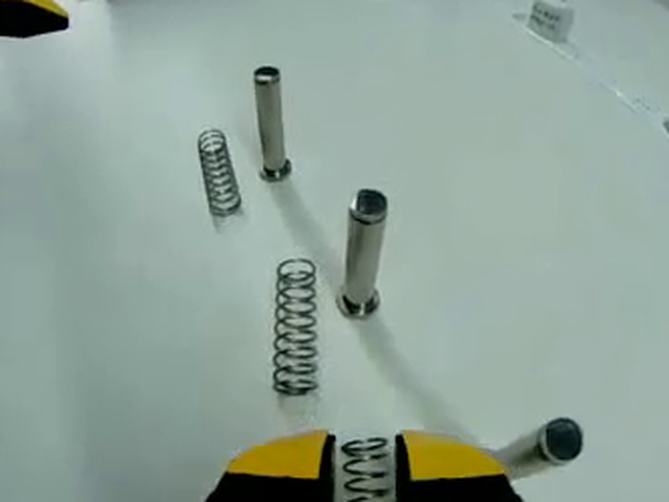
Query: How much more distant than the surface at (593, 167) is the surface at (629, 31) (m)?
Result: 0.179 m
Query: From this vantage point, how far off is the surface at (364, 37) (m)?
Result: 0.313 m
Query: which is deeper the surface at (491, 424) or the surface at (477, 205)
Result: The surface at (477, 205)
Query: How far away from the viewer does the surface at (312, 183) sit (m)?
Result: 0.208 m
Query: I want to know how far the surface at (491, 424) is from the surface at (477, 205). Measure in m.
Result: 0.108 m
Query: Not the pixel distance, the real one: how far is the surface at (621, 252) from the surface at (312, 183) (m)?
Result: 0.165 m
